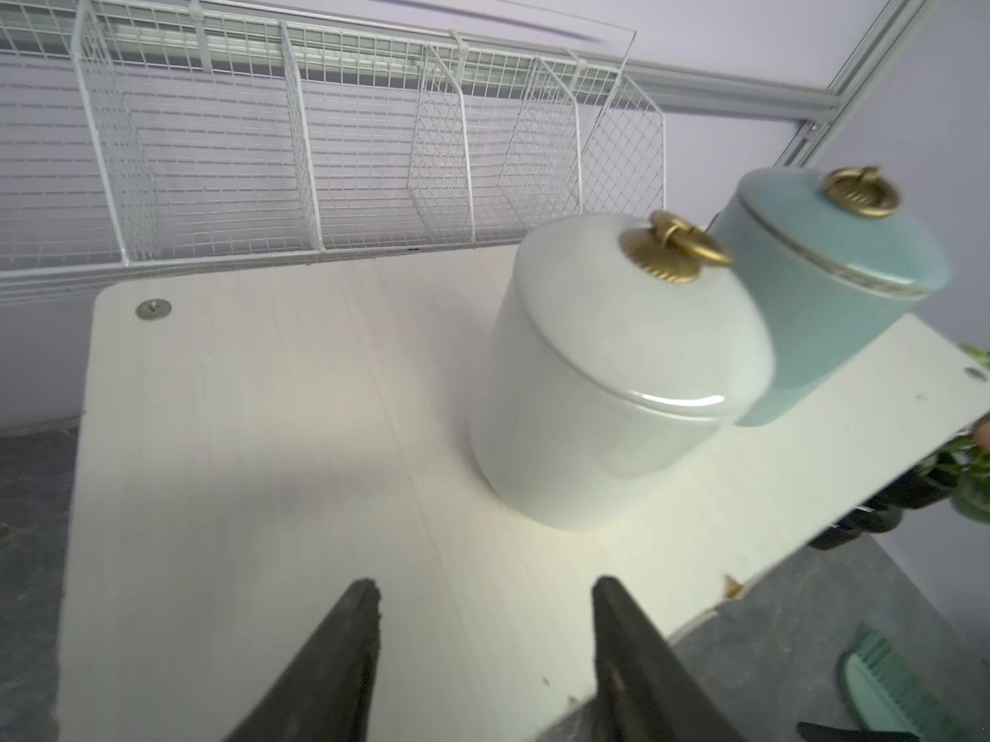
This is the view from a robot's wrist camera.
In its own frame, the gripper should go toward the white canister near column 615, row 372 by 32 millimetres right and 44 millimetres up.
Projected onto the approach axis, the distance from the fingertips to the white canister near column 615, row 372 comes to 22 millimetres.
